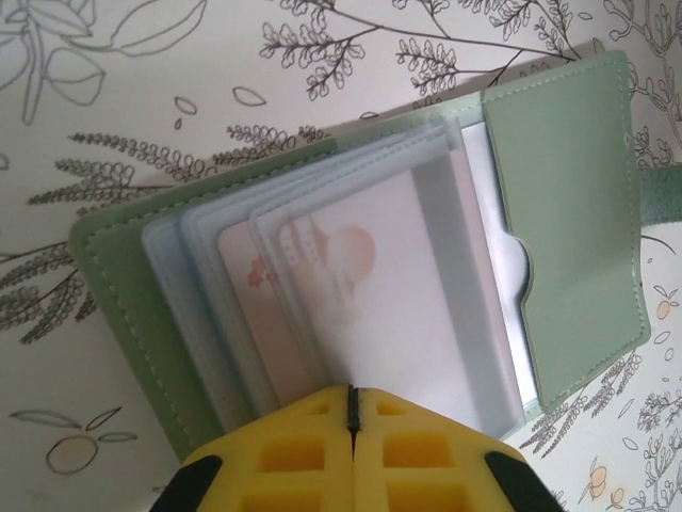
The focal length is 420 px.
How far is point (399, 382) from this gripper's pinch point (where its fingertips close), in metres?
0.019

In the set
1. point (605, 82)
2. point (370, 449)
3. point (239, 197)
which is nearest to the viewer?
point (370, 449)

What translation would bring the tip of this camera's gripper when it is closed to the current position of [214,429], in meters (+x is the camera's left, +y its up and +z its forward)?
(0.031, -0.005, 0.000)

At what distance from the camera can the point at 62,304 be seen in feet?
0.258

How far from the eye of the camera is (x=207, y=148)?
8.7cm

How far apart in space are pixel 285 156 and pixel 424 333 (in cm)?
5.8

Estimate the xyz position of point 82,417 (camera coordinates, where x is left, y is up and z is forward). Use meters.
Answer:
(0.053, -0.032, 0.083)

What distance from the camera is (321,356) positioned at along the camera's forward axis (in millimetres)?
98

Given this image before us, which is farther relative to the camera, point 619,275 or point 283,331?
point 619,275

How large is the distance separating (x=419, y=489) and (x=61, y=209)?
78 mm

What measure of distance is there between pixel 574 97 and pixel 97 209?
0.454 ft

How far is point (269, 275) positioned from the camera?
3.58 inches

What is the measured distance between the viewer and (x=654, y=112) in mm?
152

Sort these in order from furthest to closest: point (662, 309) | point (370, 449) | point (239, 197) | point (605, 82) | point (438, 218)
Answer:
point (662, 309)
point (605, 82)
point (438, 218)
point (239, 197)
point (370, 449)

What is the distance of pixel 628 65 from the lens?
0.142 m

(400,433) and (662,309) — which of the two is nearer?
(400,433)

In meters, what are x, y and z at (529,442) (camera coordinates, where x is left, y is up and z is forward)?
(-0.065, -0.065, 0.144)

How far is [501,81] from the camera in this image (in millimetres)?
118

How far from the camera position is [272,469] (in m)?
0.072

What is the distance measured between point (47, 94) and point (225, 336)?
0.056 meters

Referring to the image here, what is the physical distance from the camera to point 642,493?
0.184 meters

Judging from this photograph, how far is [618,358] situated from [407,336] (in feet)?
0.352

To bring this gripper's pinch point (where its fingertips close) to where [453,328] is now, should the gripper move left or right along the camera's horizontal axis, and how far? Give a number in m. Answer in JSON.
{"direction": "right", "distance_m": 0.029}

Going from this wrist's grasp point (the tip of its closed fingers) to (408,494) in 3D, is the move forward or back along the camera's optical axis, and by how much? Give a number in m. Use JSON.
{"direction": "back", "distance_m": 0.035}

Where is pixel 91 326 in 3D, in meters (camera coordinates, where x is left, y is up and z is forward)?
(0.050, -0.014, 0.081)

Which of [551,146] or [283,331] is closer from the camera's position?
[283,331]

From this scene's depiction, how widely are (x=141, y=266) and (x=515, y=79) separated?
0.112 meters
